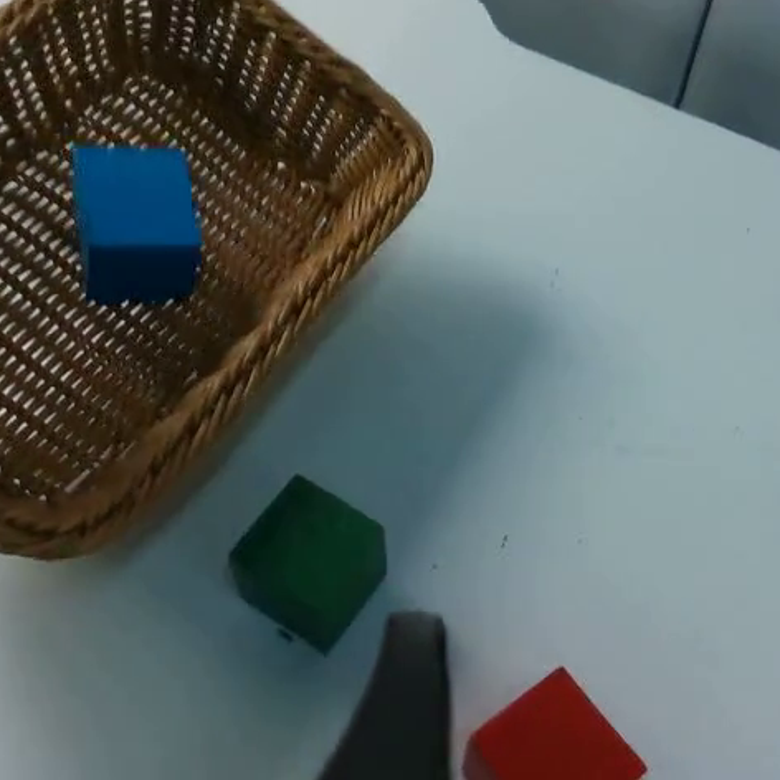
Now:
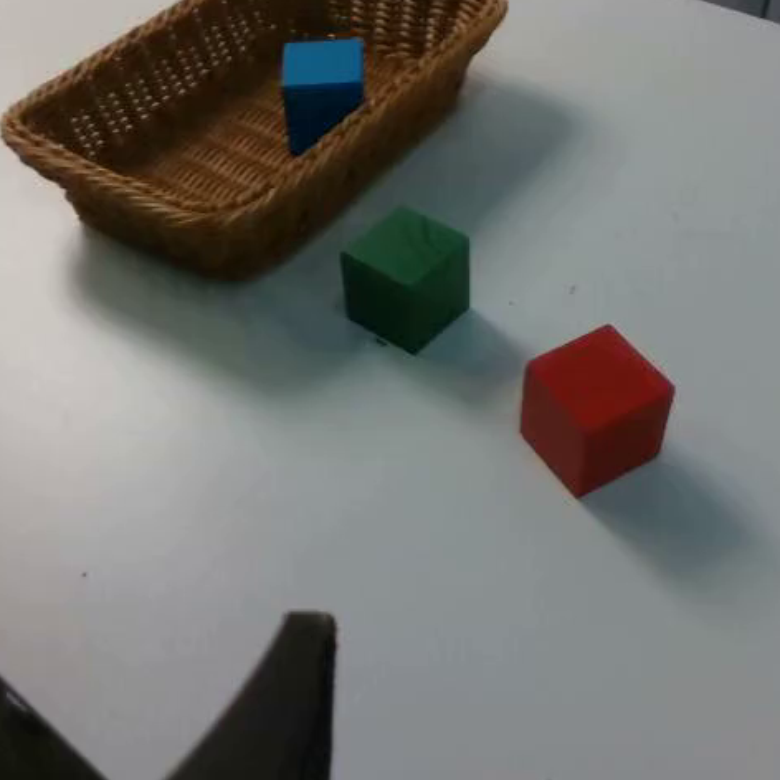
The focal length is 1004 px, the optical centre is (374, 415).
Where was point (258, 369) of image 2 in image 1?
[136, 689]
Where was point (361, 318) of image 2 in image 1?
[258, 603]
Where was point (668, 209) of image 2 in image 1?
[603, 414]
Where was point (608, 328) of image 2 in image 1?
[564, 673]
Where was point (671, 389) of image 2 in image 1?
[643, 767]
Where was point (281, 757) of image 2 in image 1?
on the gripper
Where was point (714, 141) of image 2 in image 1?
[647, 309]
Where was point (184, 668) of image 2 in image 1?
out of view
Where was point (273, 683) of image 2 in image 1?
on the gripper
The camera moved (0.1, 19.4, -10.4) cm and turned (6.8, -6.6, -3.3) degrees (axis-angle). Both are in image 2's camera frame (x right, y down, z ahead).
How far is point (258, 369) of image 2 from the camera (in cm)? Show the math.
In image 1: (136, 689)
Lens distortion: small
With the camera's turn undone = (136, 689) rotated by (-6.8, 6.6, 3.3) degrees = (230, 803)
Disparity in y = 803 - 369 = 434 px
Pixels from centre = 803 - 415 = 388 px
Depth = (focal length * move down - pixels from centre * move ahead) / disparity = (1004 * 19.4 - 388 * (-10.4)) / 434 = (19477.6 - (-4035.2)) / 434 = 23512.8 / 434 = 54.2 cm
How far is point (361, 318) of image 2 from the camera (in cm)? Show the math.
In image 1: (258, 603)
Lens distortion: small
With the camera's turn undone = (258, 603) rotated by (-6.8, 6.6, 3.3) degrees = (358, 724)
Disparity in y = 724 - 318 = 406 px
Pixels from centre = 724 - 415 = 309 px
Depth = (focal length * move down - pixels from centre * move ahead) / disparity = (1004 * 19.4 - 309 * (-10.4)) / 406 = (19477.6 - (-3213.6)) / 406 = 22691.2 / 406 = 55.9 cm
